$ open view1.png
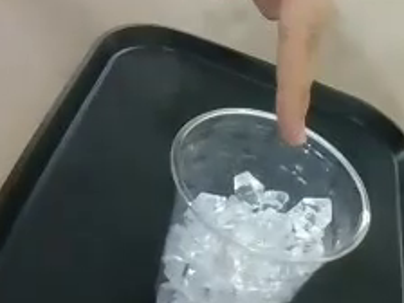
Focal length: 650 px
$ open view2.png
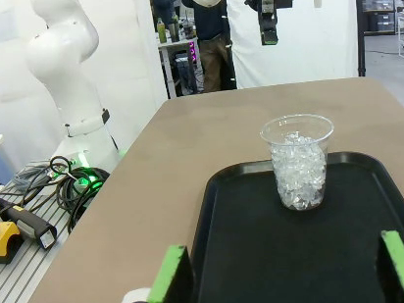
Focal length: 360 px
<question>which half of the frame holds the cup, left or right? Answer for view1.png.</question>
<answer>right</answer>
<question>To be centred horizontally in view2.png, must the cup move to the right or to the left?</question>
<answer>left</answer>
